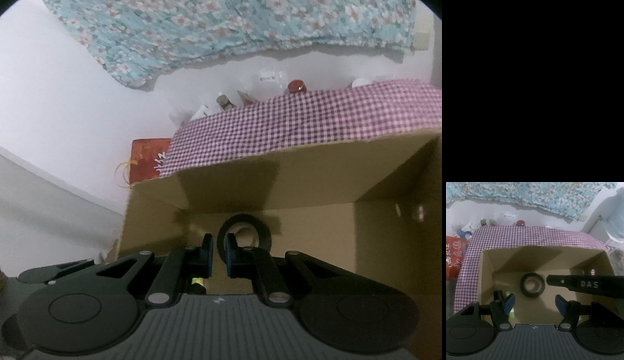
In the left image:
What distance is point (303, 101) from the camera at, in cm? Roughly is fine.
Close to 27 centimeters.
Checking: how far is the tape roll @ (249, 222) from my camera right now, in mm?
Close to 238 millimeters.
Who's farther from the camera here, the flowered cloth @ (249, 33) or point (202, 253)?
The flowered cloth @ (249, 33) lies farther out.
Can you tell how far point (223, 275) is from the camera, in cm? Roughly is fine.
Close to 25 centimeters.
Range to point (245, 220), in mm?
About 241 millimeters.
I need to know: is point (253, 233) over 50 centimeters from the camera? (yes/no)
no
